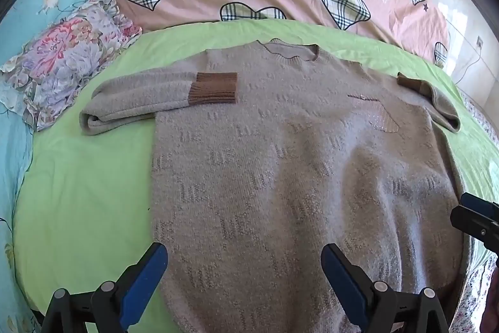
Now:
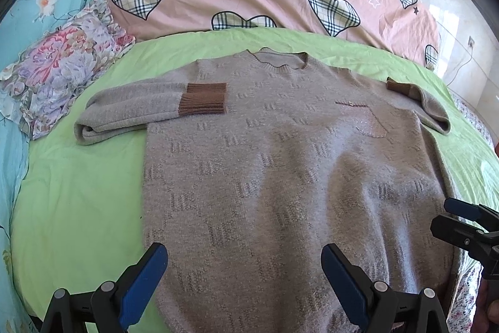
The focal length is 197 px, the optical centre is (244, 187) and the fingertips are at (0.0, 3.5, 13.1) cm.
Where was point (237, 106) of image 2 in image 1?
[248, 97]
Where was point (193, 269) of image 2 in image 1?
[204, 263]
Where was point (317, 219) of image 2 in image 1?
[333, 213]
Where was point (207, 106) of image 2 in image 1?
[218, 95]
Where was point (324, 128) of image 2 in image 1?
[338, 120]
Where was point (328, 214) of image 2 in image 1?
[343, 208]
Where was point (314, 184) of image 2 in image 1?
[330, 177]
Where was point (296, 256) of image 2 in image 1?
[312, 251]
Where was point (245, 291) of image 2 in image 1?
[259, 287]
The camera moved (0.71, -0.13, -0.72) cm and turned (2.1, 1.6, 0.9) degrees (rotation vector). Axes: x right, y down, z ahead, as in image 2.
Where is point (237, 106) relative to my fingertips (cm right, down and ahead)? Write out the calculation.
Same point in image 1: (248, 97)
Lens distortion: small
Corrected for the turn = (248, 97) rotated by (-2.1, -1.6, -0.9) degrees = (241, 106)
Parallax in x = 241 - 237 = 4 px, too small to triangulate
Depth ≈ 26.8 cm
Right of the camera ≈ -1.0 cm
Down from the camera ≈ -11.7 cm
Offset = (right, down, depth) - fingertips = (-1.0, -11.7, 26.8) - (0.0, 3.5, 13.1) = (-1.0, -15.2, 13.7) cm
Between the fingers? no
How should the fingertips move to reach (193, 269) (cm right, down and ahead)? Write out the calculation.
Same point in image 1: (204, 263)
Lens distortion: small
Corrected for the turn = (204, 263) rotated by (-2.1, -1.6, -0.9) degrees = (199, 273)
Parallax in x = 199 - 193 = 6 px, too small to triangulate
Depth ≈ 14.4 cm
Right of the camera ≈ -4.0 cm
Down from the camera ≈ 6.5 cm
Offset = (right, down, depth) - fingertips = (-4.0, 6.5, 14.4) - (0.0, 3.5, 13.1) = (-4.0, 3.0, 1.3) cm
Between the fingers? no
